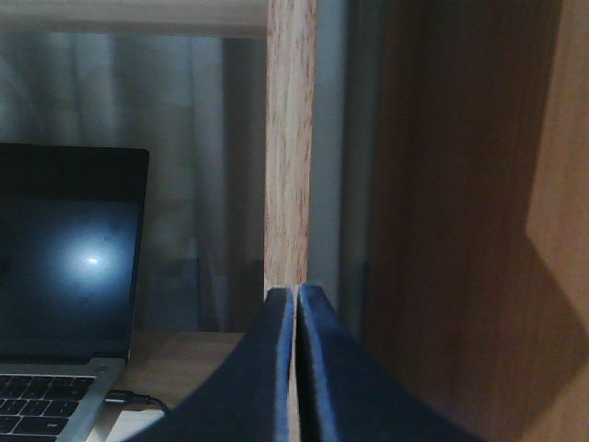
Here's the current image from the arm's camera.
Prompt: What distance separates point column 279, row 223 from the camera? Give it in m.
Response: That's 0.19 m.

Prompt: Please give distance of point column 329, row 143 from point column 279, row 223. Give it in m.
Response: roughly 0.44 m

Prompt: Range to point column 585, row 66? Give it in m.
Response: 0.26 m or so.

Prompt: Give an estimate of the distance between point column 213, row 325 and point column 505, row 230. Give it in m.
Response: About 0.42 m, straight-line.

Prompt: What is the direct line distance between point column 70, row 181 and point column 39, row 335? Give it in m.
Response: Around 0.16 m, point to point.

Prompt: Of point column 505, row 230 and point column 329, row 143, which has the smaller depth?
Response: Point column 505, row 230 is closer.

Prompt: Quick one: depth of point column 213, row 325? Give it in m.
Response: It's roughly 0.62 m from the lens.

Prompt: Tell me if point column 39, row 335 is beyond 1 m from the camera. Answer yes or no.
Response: No

